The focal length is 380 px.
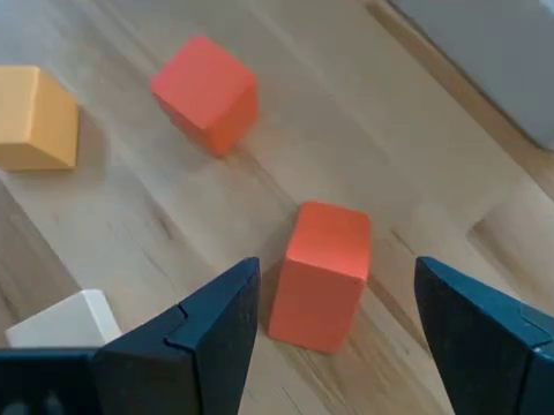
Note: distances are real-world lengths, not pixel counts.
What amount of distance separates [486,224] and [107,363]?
0.517ft

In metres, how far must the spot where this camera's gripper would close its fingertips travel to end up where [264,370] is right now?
0.062

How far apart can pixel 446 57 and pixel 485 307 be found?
0.474 feet

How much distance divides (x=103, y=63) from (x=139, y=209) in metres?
0.071

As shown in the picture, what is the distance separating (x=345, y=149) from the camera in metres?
0.164

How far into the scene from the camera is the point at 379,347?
0.145m

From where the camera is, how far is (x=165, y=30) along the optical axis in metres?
0.179

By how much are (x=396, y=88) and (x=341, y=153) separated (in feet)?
0.139

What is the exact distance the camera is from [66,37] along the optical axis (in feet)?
0.589

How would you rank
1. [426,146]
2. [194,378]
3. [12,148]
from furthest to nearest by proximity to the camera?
[426,146]
[12,148]
[194,378]

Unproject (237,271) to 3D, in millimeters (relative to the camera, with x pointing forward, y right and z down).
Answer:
(95, -10, 16)

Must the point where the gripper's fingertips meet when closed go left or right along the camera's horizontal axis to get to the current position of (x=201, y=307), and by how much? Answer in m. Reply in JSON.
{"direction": "left", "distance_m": 0.034}

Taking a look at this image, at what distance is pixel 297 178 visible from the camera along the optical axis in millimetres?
162

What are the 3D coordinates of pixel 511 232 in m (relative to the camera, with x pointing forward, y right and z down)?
(0.153, 0.101, 0.011)

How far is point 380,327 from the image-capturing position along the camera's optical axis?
0.147 meters

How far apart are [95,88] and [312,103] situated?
9.8 cm

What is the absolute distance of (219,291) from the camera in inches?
3.27

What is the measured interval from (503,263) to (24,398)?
164 millimetres

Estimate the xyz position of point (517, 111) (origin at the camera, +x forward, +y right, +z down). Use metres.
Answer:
(0.159, 0.108, -0.043)

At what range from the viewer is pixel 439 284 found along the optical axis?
0.086m

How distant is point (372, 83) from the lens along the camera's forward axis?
17.1 centimetres

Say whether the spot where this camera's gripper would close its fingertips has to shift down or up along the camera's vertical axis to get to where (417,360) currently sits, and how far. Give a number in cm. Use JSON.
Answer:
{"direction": "down", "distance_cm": 4.2}

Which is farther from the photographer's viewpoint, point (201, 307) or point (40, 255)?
point (40, 255)

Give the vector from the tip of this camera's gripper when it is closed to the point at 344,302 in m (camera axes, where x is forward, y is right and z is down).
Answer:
(0.023, 0.005, 0.015)

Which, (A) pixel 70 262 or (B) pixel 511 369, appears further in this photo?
(A) pixel 70 262

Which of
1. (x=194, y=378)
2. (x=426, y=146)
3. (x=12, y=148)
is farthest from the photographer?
(x=426, y=146)

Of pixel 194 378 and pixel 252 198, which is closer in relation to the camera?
pixel 194 378
